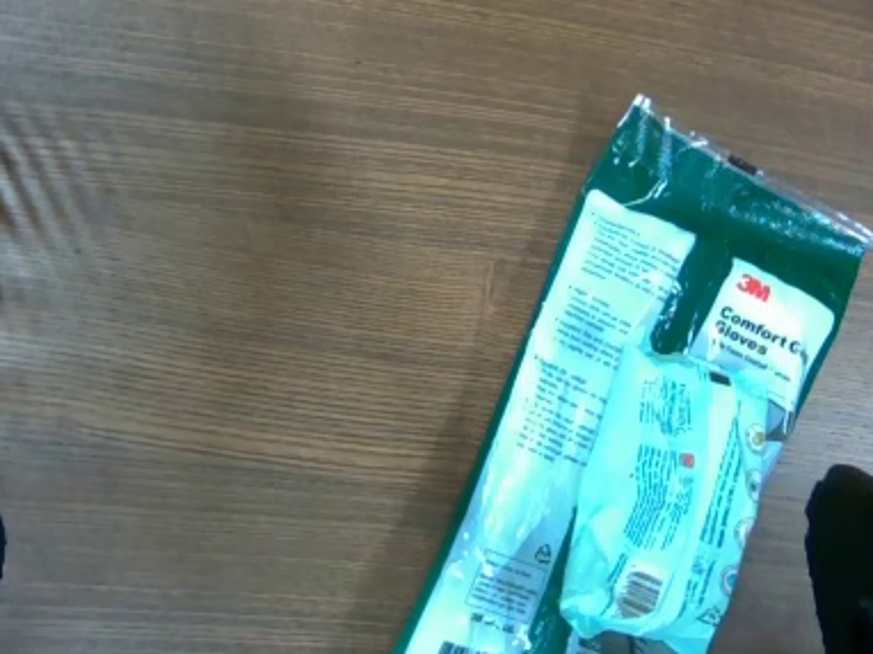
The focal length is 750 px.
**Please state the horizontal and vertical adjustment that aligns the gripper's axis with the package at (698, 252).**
Right 122 mm, down 72 mm.

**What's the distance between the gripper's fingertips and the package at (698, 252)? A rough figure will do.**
263 mm.

